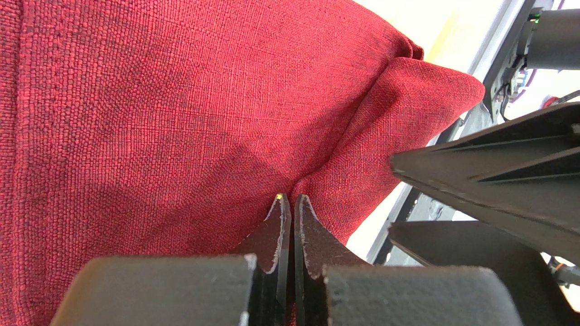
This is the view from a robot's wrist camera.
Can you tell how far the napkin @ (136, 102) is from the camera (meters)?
About 0.095 m
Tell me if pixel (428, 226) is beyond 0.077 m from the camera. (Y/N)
Y
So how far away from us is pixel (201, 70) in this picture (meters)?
About 0.107 m
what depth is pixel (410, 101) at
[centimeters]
About 15.7 cm
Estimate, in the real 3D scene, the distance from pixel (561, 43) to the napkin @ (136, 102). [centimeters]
About 41.0 cm
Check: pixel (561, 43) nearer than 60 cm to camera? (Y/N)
Y
